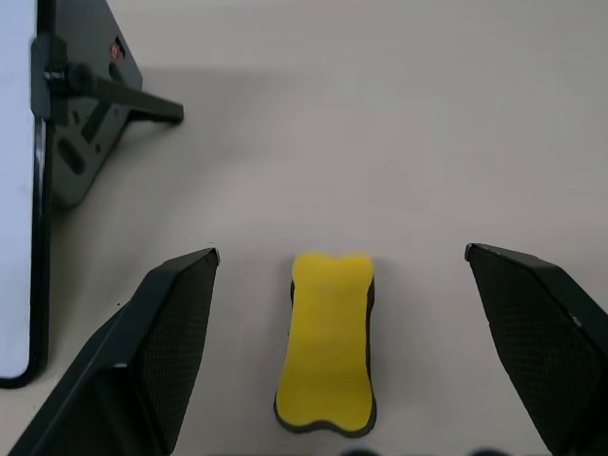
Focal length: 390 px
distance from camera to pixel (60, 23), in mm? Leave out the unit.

155

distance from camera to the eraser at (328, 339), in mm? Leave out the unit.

148

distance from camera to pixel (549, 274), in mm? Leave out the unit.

73

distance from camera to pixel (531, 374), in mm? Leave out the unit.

76

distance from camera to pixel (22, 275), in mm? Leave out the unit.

147

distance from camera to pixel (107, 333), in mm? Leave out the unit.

61

